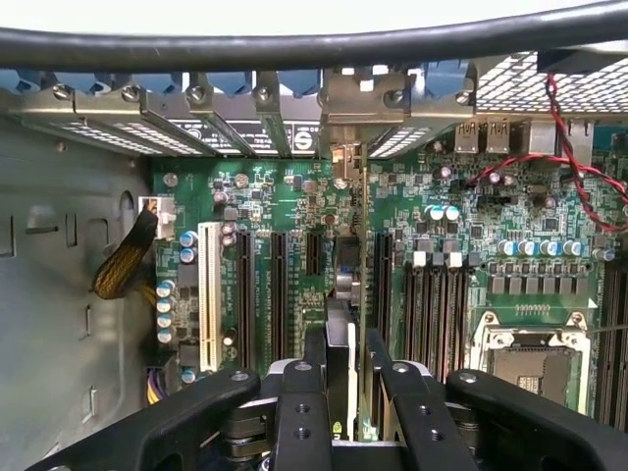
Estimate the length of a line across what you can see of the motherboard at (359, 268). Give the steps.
True size ≈ 27.6 cm
Opposite edges: (156, 254), (604, 285)
Apparent size = √((604 − 156)² + (285 − 254)²) = 449 px
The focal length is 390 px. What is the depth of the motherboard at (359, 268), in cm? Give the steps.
Distance from the camera = focal length × true size ÷ apparent size = 390 × 27.6 ÷ 449 = 24.0 cm
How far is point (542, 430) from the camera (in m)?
0.08
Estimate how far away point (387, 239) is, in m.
0.22
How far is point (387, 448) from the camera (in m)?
0.08
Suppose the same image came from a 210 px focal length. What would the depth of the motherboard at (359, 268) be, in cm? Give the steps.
Distance from the camera = focal length × true size ÷ apparent size = 210 × 27.6 ÷ 449 = 12.9 cm
